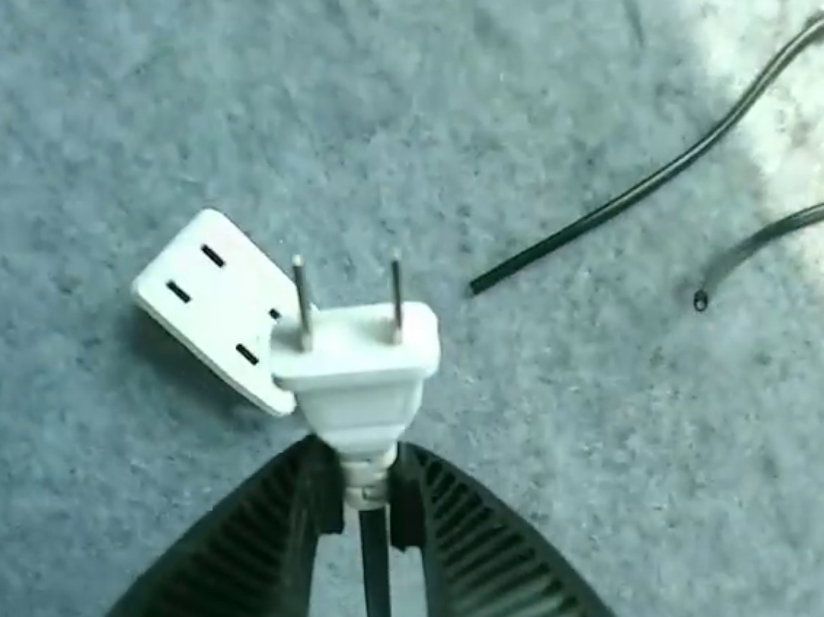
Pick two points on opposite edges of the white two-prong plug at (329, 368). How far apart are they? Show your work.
Real size ≈ 2.4 cm
Edges: (272, 351), (421, 397)
Size in pixels = sqrt((421 - 272)^2 + (397 - 351)^2) = 156 px
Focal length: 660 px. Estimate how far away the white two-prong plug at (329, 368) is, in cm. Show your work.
Depth = focal length * real size / size in pixels = 660 * 2.4 / 156 = 10.2 cm
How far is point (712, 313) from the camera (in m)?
0.197
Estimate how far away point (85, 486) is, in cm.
17.9
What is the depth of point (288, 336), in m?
0.102
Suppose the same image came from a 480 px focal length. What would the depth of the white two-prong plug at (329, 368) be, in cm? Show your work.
Depth = focal length * real size / size in pixels = 480 * 2.4 / 156 = 7.4 cm
